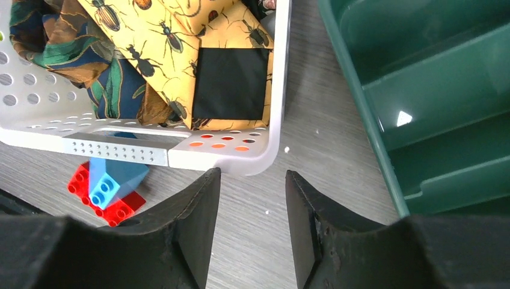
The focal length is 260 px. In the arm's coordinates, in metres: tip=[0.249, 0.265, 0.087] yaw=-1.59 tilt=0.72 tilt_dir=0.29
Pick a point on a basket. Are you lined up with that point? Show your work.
Basket: pixel (48, 121)
Where the gripper would land if it went straight down: (251, 174)
Offset right in the picture ≈ -0.173 m
Offset up in the picture ≈ 0.022 m
Picture right, in the arm's axes = (cos(yaw), sin(yaw)) = (cos(-1.59), sin(-1.59)) = (-0.019, -1.000)
Picture up, in the arm's axes = (-sin(yaw), cos(yaw)) = (1.000, -0.019)
Move = offset right × picture right + offset up × picture up = -0.173 × (-0.019, -1.000) + 0.022 × (1.000, -0.019) = (0.025, 0.173) m
Target = tip + move = (0.249, 0.265) + (0.025, 0.173) = (0.274, 0.438) m
Length of the move = √(0.025² + 0.173²) = 0.175 m
Lined up (within 0.02 m)? 0.175 ≥ 0.02, so no
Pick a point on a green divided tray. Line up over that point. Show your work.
Green divided tray: pixel (422, 49)
Where the gripper would land if it went straight down: (251, 174)
Offset right in the picture ≈ 0.103 m
Offset up in the picture ≈ 0.076 m
Picture right, in the arm's axes = (cos(yaw), sin(yaw)) = (cos(-1.59), sin(-1.59)) = (-0.019, -1.000)
Picture up, in the arm's axes = (-sin(yaw), cos(yaw)) = (1.000, -0.019)
Move = offset right × picture right + offset up × picture up = 0.103 × (-0.019, -1.000) + 0.076 × (1.000, -0.019) = (0.074, -0.104) m
Target = tip + move = (0.249, 0.265) + (0.074, -0.104) = (0.323, 0.161) m
Length of the move = √(0.074² + (-0.104)²) = 0.128 m
Lined up before the move (within 0.02 m)? 0.128 ≥ 0.02, so no
